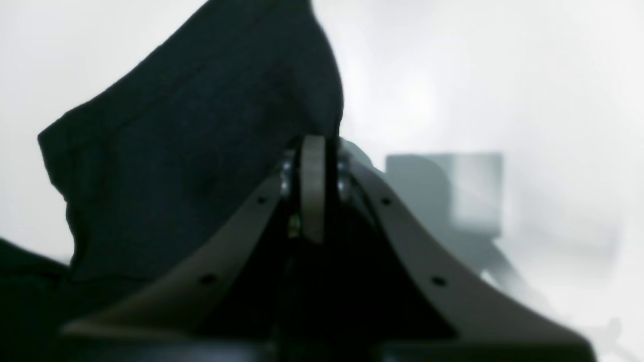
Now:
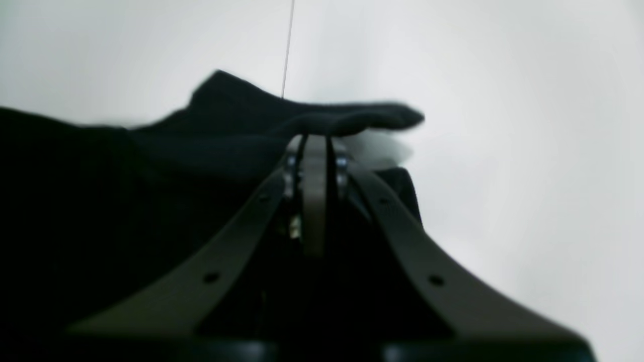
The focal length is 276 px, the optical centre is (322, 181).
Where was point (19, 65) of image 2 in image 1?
out of view
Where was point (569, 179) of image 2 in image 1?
out of view
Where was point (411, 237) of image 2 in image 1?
on the gripper
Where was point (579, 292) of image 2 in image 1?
out of view
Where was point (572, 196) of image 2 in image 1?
out of view
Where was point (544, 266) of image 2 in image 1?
out of view
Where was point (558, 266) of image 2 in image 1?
out of view
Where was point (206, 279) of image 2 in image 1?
on the gripper
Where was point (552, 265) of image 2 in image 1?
out of view
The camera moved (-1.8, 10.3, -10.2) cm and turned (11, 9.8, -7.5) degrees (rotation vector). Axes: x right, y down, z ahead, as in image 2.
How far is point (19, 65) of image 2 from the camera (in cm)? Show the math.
In image 1: out of view, so can't triangulate
Estimated depth ≈ 27.6 cm
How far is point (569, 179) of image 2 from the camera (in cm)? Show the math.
In image 1: out of view, so can't triangulate
Estimated depth ≈ 21.4 cm
